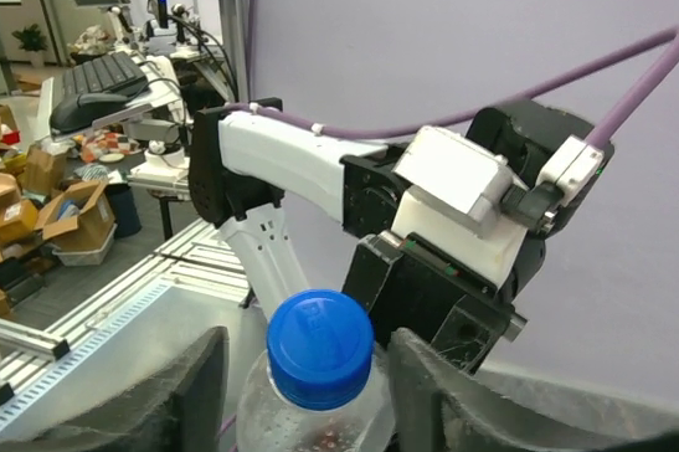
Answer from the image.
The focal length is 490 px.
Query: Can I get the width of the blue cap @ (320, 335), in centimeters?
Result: 2.9 cm
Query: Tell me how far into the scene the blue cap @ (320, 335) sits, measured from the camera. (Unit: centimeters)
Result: 13.4 cm
